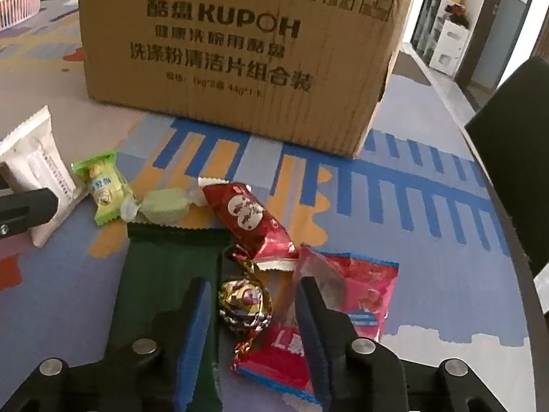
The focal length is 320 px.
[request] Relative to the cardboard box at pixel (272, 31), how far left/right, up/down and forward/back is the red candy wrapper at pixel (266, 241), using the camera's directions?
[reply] left: 0.2 inches / down: 4.8 inches / back: 1.1 inches
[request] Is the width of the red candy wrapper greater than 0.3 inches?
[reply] yes
